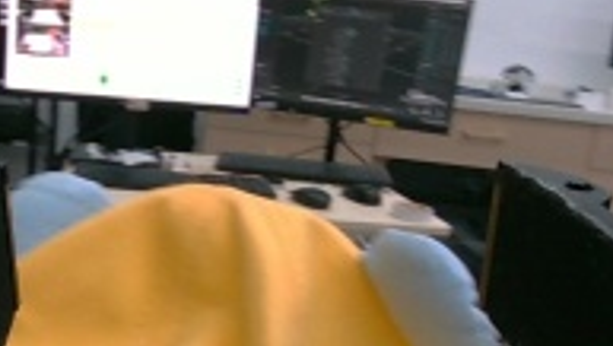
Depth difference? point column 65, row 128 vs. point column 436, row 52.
Estimated 1.32m.
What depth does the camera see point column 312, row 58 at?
Roughly 1.71m.
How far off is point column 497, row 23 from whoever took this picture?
I'd say 2.97m.
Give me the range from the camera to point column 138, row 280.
Its depth is about 0.18m.
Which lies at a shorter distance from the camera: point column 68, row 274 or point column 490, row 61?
Point column 68, row 274 is nearer the lens.
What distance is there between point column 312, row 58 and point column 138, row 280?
~1.57m
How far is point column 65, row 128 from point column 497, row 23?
Around 1.89m, point to point.
